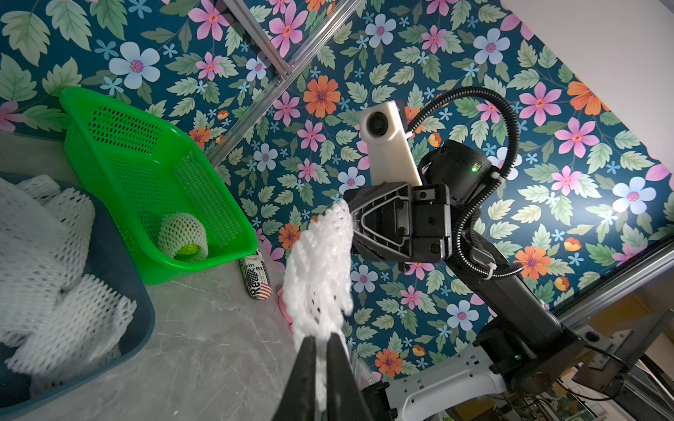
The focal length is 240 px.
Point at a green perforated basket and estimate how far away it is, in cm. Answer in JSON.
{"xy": [127, 146], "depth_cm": 52.2}
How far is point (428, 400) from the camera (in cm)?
39.5
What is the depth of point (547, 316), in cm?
34.5
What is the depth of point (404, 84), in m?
0.686
